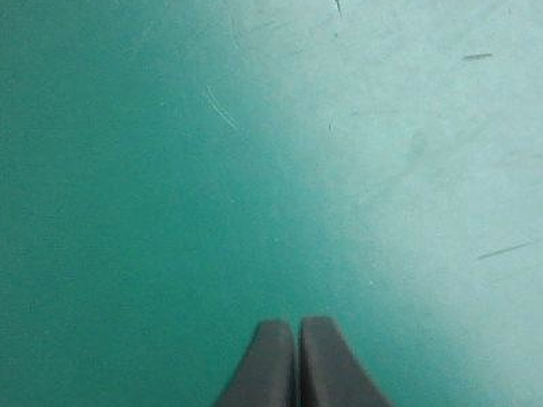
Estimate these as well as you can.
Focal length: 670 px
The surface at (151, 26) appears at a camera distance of 226 mm.
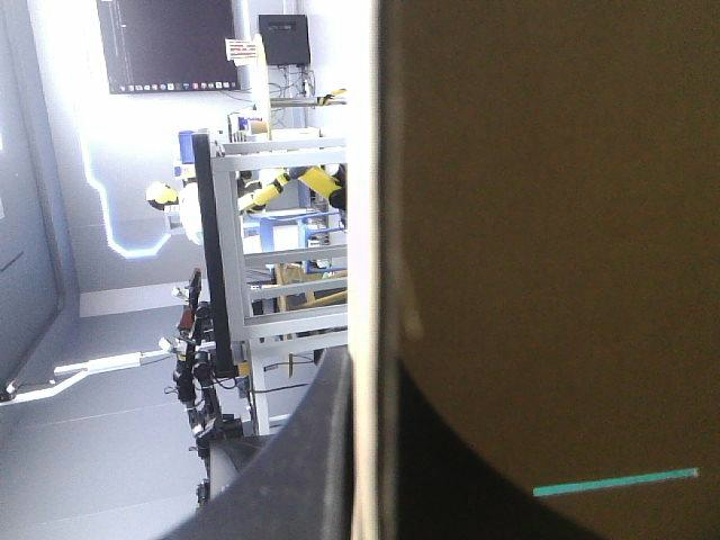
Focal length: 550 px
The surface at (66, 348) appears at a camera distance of 5402 mm.
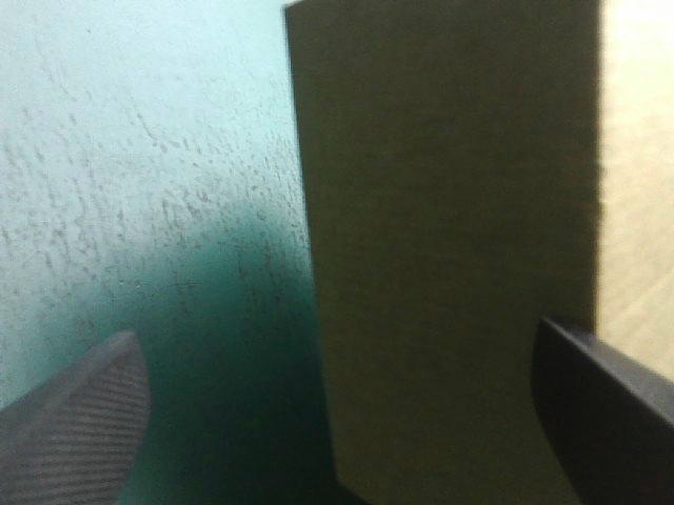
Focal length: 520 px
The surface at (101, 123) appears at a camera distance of 352 mm.
